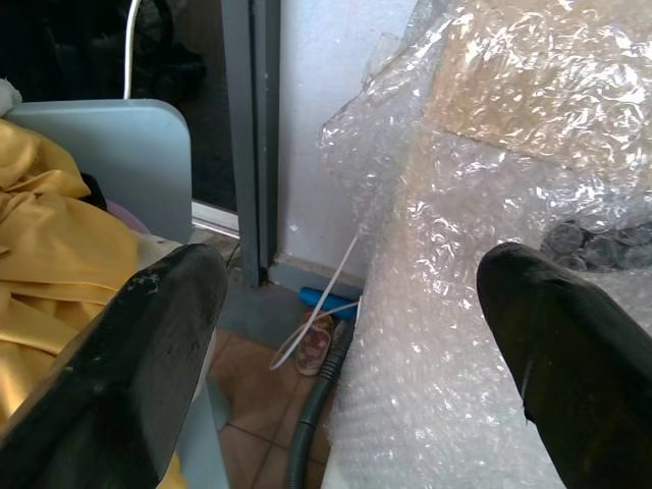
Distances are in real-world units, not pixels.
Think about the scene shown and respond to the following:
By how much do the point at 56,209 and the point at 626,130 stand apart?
1.021 ft

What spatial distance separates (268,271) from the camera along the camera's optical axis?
1.02m

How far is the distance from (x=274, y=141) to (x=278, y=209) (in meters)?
0.17

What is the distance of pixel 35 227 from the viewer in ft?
0.81

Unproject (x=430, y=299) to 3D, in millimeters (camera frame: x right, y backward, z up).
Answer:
(43, -177, -23)

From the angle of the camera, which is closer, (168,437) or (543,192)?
(168,437)

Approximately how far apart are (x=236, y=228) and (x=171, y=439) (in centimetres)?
103.6

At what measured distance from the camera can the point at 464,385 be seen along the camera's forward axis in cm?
18.3

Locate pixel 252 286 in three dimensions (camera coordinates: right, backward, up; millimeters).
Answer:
(-197, -1024, -104)

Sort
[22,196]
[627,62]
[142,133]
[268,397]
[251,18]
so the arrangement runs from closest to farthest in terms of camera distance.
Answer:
1. [627,62]
2. [22,196]
3. [142,133]
4. [251,18]
5. [268,397]

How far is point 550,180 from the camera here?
13.1 centimetres

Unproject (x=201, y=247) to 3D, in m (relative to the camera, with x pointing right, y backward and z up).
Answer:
(-0.031, -0.097, 0.000)

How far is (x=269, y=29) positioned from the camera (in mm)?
677

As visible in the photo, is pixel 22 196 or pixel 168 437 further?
pixel 22 196

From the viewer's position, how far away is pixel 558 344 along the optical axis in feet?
0.23

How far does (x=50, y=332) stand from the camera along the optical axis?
20.4 cm

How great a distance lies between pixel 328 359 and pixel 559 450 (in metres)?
0.85

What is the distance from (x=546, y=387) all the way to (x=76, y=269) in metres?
0.25

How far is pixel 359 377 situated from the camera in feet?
0.84

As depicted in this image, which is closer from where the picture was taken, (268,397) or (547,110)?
(547,110)

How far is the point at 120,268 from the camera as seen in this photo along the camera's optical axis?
0.852 ft

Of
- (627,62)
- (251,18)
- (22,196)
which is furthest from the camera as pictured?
(251,18)

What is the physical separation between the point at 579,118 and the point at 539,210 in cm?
3.0
